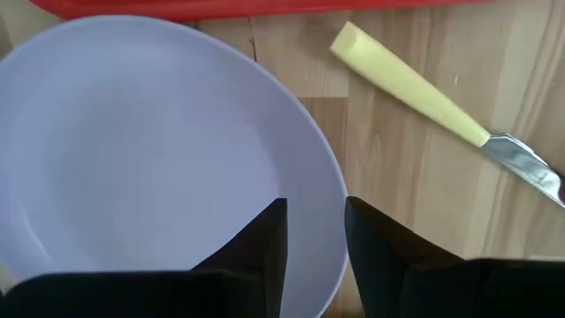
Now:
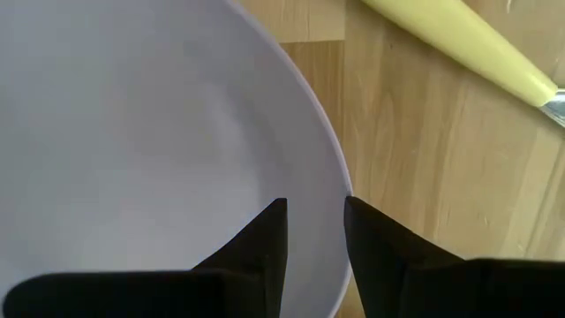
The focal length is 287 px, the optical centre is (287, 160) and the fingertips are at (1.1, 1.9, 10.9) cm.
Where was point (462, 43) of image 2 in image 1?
[425, 104]
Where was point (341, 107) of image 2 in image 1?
[344, 143]
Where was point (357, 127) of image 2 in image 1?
[355, 157]
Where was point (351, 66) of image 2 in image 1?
[352, 115]
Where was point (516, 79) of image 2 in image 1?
[462, 127]
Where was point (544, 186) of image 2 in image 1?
[491, 205]
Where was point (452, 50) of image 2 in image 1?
[419, 108]
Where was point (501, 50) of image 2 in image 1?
[448, 107]
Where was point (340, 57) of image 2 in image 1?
[344, 109]
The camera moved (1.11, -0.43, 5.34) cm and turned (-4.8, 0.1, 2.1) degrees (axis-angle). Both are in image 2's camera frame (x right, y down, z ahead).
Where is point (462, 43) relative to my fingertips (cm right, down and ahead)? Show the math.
Same point in image 1: (425, 104)
Lens distortion: small
With the camera's turn undone = (425, 104) rotated by (4.8, -0.1, -2.1) degrees = (425, 73)
Disparity in x = 425 − 462 = -37 px
Pixels from centre = 425 − 287 = 138 px
Depth = (focal length × move right − pixels from centre × move ahead) ÷ disparity = (287 × 1.11 − 138 × 5.34) ÷ (-37) = (318.57 − 736.92) ÷ (-37) = -418.35 ÷ (-37) = 11.3 cm
Right of the camera = (x − centre x) × depth ÷ focal length = (462 − 287) × 11.3 ÷ 287 = 6.9 cm
Down from the camera = (y − centre y) × depth ÷ focal length = (43 − 160) × 11.3 ÷ 287 = -4.6 cm
From the fingertips = (right, down, depth) − fingertips = (6.9, -4.6, 11.3) − (1.1, 1.9, 10.9) = (5.8, -6.5, 0.4) cm
Between the fingers? no
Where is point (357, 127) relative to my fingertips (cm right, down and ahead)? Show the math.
Same point in image 1: (355, 157)
Lens distortion: small
With the camera's turn undone = (355, 157) rotated by (4.8, -0.1, -2.1) degrees = (354, 130)
Disparity in x = 354 − 357 = -3 px, too small to triangulate
Depth by eye ≈ 13.4 cm
Right of the camera = (x − centre x) × depth ÷ focal length = (357 − 287) × 13.4 ÷ 287 = 3.3 cm
Down from the camera = (y − centre y) × depth ÷ focal length = (127 − 160) × 13.4 ÷ 287 = -1.5 cm
From the fingertips = (right, down, depth) − fingertips = (3.3, -1.5, 13.4) − (1.1, 1.9, 10.9) = (2.2, -3.4, 2.5) cm
Between the fingers? no
